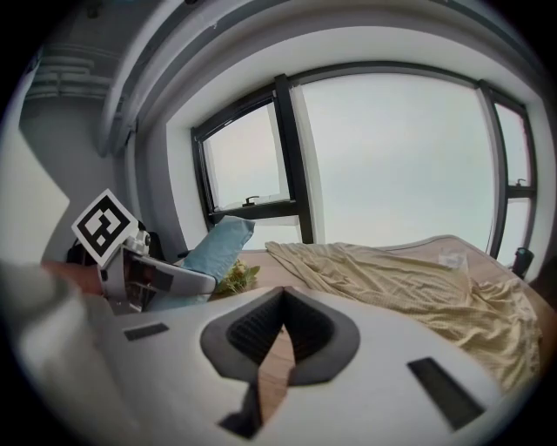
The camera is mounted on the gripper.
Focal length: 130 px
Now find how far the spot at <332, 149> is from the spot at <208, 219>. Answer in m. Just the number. 1.161
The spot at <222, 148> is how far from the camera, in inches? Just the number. 39.6
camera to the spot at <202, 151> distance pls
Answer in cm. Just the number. 104.0
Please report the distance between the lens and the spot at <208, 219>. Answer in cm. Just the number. 114.3
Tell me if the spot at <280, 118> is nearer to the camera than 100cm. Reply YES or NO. YES.
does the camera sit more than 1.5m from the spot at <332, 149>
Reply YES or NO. NO.
